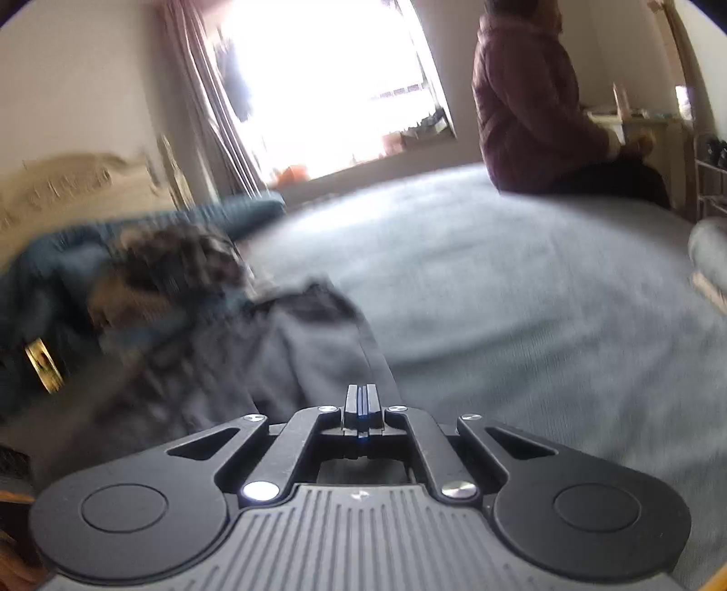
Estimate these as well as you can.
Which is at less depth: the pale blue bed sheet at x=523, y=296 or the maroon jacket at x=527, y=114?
Between the pale blue bed sheet at x=523, y=296 and the maroon jacket at x=527, y=114, the one that comes first in depth is the pale blue bed sheet.
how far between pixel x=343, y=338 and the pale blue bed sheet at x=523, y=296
The distance of pixel x=343, y=338 from the pale blue bed sheet at x=523, y=296 is about 23.1 cm.
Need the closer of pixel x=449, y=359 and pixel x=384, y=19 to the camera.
In the depth comparison of pixel x=449, y=359 and pixel x=384, y=19, the closer one is pixel x=449, y=359.
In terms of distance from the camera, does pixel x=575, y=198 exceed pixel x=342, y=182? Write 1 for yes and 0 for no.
0
